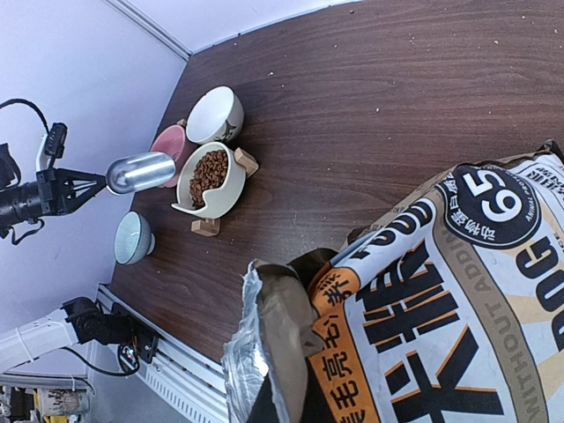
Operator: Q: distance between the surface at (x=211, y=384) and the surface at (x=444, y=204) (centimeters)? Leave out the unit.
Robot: 42.1
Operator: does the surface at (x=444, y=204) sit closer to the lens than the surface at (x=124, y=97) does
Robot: Yes.
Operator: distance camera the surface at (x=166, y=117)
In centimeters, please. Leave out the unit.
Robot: 73.1
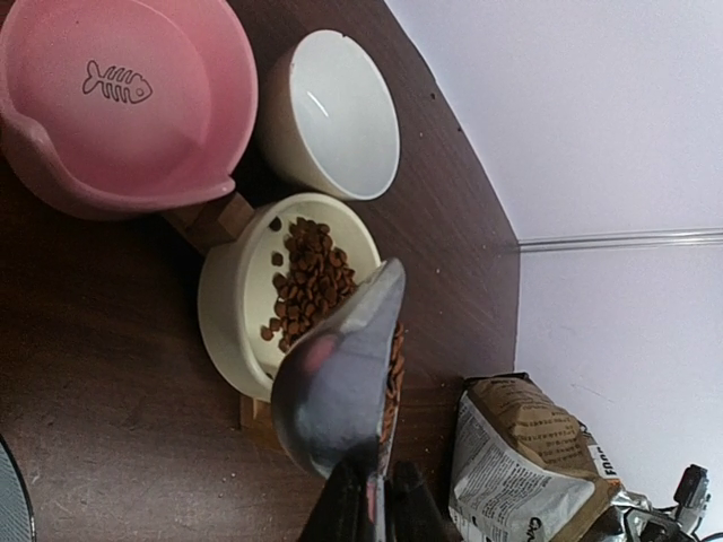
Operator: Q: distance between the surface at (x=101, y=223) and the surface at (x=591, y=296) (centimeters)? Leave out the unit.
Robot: 102.1
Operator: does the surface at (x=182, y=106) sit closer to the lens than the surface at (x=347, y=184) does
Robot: Yes.
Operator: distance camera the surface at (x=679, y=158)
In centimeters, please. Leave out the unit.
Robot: 56.5
